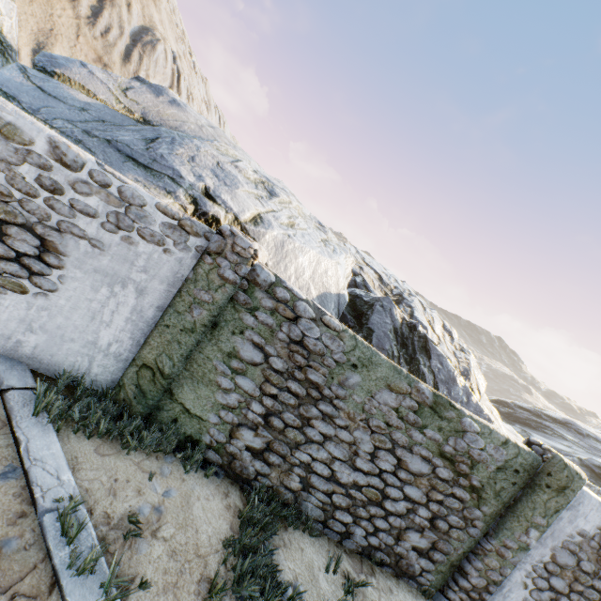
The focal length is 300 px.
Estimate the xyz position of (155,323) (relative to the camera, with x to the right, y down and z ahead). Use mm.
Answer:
(-2146, 340, 4445)

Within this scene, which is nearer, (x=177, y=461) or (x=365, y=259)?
(x=177, y=461)

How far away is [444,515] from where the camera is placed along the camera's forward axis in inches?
194

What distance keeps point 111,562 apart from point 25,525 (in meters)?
0.83

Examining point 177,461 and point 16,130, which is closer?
point 16,130

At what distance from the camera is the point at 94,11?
898 inches

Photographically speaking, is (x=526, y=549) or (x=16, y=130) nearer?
(x=16, y=130)

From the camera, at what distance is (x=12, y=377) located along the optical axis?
3.86 meters

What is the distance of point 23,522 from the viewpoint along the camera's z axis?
2715 millimetres

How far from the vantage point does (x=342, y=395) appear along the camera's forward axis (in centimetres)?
462

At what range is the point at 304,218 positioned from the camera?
9.31 metres

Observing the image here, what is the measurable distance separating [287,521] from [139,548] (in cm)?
227

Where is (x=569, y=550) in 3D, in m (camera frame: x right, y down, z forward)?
(4.57, 4.25, 5.10)

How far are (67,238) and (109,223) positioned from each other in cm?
55

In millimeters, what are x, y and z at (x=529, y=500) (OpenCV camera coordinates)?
(3662, 3196, 4812)

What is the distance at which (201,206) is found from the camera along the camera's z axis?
522cm

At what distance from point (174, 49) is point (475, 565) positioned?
44725 mm

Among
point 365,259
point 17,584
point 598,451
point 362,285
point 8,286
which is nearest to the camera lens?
point 17,584

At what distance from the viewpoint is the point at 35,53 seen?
1742 centimetres

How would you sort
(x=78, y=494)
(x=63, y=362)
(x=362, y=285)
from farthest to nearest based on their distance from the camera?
(x=362, y=285) → (x=63, y=362) → (x=78, y=494)

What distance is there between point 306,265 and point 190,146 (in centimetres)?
361

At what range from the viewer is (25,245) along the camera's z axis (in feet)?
12.5

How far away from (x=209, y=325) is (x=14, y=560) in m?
2.79
